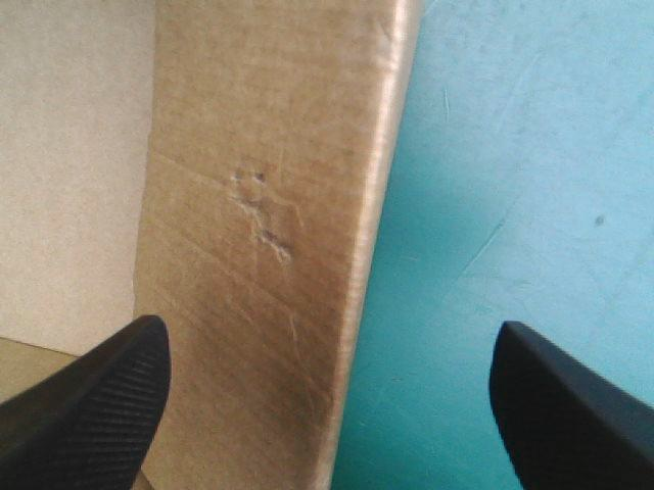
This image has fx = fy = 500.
(1) For this image, determine the depth of the surface at 69,381.
[A] 143 mm
[B] 53 mm
[C] 87 mm
[D] 236 mm
Solution: [C] 87 mm
(2) Estimate how far from the lens the surface at 361,363 is.
[A] 224 mm
[B] 337 mm
Solution: [A] 224 mm
(3) Need depth of the surface at 368,460 from the camera.
[A] 593 mm
[B] 232 mm
[C] 948 mm
[D] 371 mm
Solution: [B] 232 mm
(4) camera distance: the surface at 108,303 less than the surface at 628,98?
[A] Yes
[B] No
Solution: [B] No
(5) How much distance separates the camera from the surface at 591,226?
[A] 132 mm
[B] 59 mm
[C] 88 mm
[D] 198 mm
Solution: [D] 198 mm
(6) What's the distance to the surface at 618,381 from the camera position?
[A] 206 mm
[B] 360 mm
[C] 630 mm
[D] 1102 mm
Solution: [A] 206 mm
